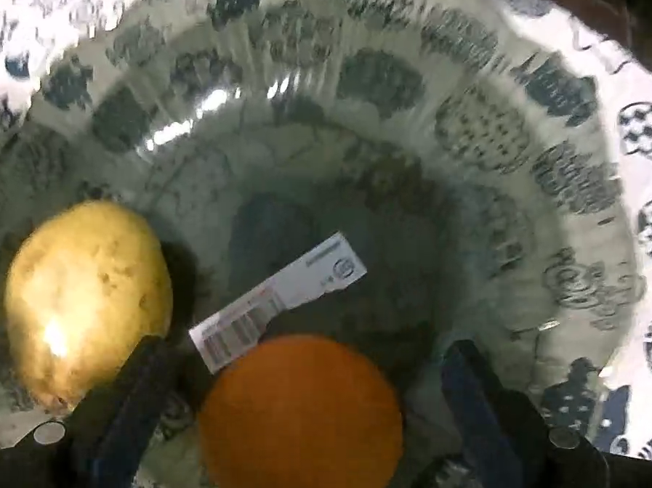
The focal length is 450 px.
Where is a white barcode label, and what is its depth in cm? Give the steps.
Pixel: (281, 300)
Endpoints: (198, 354), (354, 252)
Size in the image = sqrt((354 - 198)^2 + (354 - 252)^2) = 186 px
True size ≈ 7.5 cm
Distance from the camera = focal length * true size / size in the image = 450 * 7.5 / 186 = 18.1 cm
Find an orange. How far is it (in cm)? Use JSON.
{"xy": [303, 430], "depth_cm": 11.4}
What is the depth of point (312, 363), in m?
0.125
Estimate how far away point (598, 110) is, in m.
0.174
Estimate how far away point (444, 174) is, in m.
0.182
